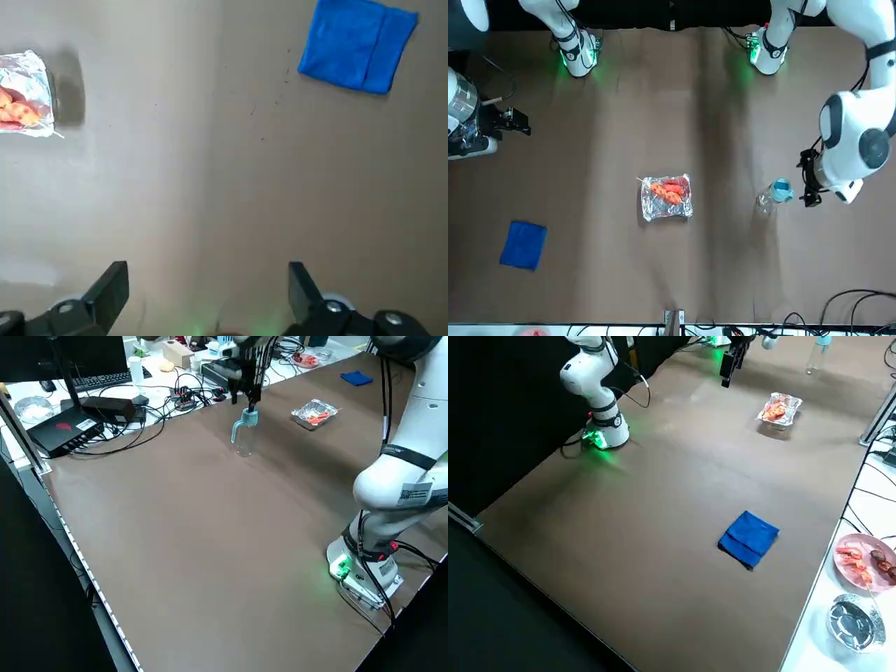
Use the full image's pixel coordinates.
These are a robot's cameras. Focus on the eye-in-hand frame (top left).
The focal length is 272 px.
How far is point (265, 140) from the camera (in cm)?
54.4
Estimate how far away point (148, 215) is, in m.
0.602
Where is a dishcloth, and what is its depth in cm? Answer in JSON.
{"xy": [358, 45], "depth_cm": 48.1}
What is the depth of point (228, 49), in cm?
50.4
